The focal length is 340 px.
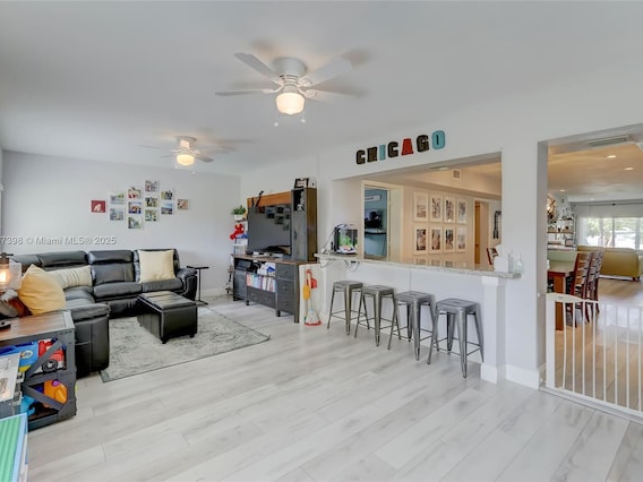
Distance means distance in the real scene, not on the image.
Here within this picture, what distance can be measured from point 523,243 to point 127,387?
3539 mm

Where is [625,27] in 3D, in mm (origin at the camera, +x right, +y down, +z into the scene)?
(1747, -1225, 1898)

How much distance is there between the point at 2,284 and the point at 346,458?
2.63 m

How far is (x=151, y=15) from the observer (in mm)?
1872

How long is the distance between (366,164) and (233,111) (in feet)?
5.73

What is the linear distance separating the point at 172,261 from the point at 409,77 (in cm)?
487

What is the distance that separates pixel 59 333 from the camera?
2.44m

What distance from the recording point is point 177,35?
6.77 ft

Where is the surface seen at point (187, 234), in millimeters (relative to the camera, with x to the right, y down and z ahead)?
(-2575, -119, 6668)

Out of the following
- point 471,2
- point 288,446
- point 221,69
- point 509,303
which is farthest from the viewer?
point 509,303

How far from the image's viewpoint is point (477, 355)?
335 cm

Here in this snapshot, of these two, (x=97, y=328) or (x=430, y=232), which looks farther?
(x=430, y=232)

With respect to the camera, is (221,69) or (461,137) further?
(461,137)

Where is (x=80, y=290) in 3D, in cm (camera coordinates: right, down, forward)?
(-335, 69, 488)

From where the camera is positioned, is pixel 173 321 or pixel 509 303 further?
pixel 173 321

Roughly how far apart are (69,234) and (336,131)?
4611 mm

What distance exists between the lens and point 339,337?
13.4ft

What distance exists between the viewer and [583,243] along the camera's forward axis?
1154 centimetres

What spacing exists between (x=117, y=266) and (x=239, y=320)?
2343mm

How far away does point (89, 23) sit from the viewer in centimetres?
196

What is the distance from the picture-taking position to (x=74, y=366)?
8.12 feet

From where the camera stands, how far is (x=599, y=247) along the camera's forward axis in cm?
1018

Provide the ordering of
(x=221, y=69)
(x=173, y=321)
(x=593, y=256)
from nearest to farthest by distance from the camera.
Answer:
(x=221, y=69), (x=173, y=321), (x=593, y=256)
